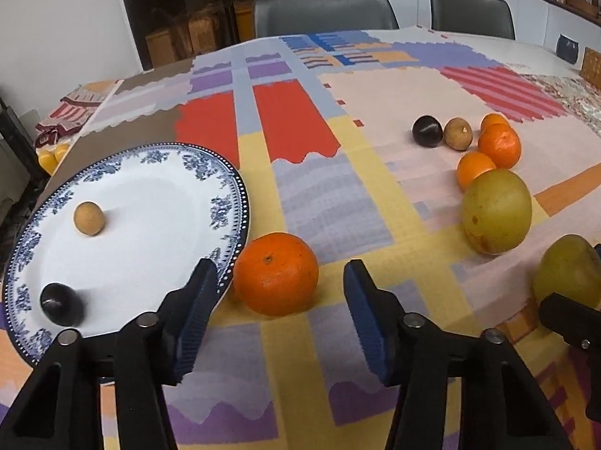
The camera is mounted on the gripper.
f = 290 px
1. Scanning the image like a line of Arabic text, which would you come to first, the dark plum or the orange at (275,273)?
the orange
2. If they were exactly equal in size, which would fill less of the frame: the dark plum or the small tan fruit at (89,218)?
the small tan fruit
3. If y counts upward from the bottom of the image, does min(y of the small tan fruit at (89,218), y of the dark plum) equal the y of the small tan fruit at (89,218)?
no
4. To focus on the small tan fruit at (89,218) instead of the dark plum, should a photographer set the lens farther or nearer?
farther
5. If you covered the right half of this photo with your hand, would most of the dark plum still be visible?
yes
6. If the small tan fruit at (89,218)'s image x-coordinate (increasing rightward) were mistakenly reported using the orange at (275,273)'s, would the value be too large or too small?
too large
